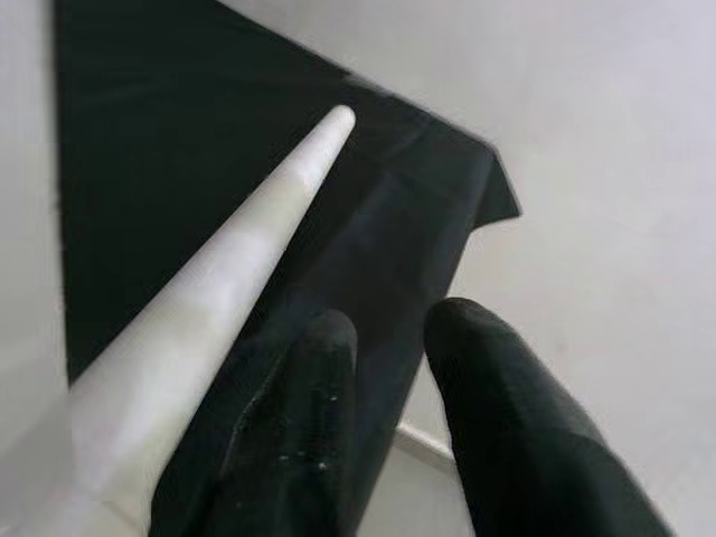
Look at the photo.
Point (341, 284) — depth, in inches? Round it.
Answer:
11 inches
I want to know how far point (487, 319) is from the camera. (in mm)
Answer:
84 millimeters
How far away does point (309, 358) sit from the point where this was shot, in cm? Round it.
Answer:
7 centimeters
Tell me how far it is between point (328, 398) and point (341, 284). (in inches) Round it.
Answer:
8 inches
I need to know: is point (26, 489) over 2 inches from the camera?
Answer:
yes
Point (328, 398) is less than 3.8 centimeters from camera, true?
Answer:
no
